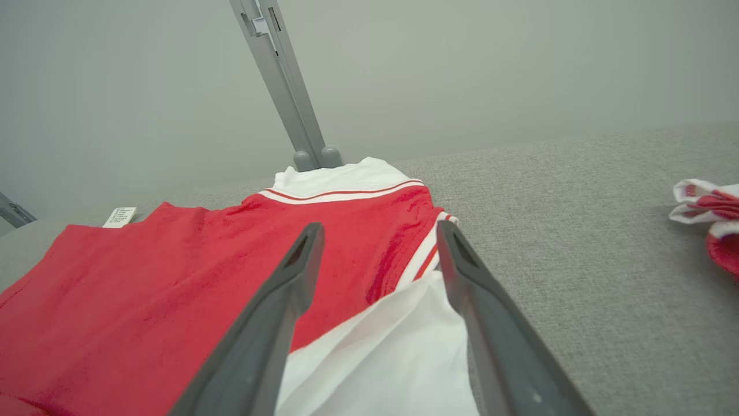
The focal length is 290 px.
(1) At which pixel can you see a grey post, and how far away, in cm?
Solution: (283, 75), 52.7 cm
